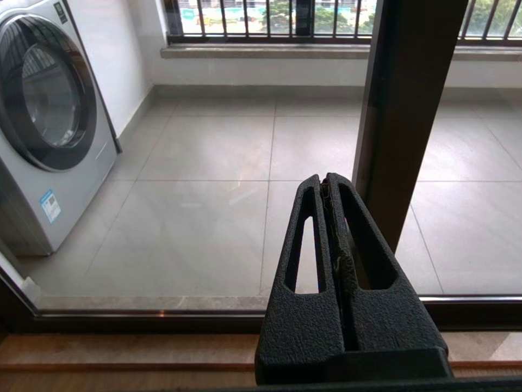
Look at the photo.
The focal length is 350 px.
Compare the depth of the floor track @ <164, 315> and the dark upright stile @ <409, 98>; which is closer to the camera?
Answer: The dark upright stile.
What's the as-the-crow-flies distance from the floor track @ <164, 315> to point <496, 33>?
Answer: 2.51 metres.
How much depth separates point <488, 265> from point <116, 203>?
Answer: 0.30 metres.
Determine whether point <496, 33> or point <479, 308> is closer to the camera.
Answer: Point <479, 308>.
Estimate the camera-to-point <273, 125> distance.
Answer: 2.05 metres.
